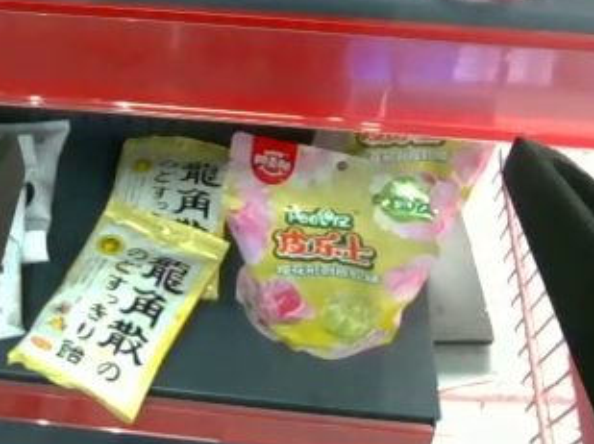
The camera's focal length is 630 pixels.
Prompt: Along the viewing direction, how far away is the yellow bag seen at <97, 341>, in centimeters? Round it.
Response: 55

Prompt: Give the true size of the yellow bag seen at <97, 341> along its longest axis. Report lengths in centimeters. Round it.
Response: 18

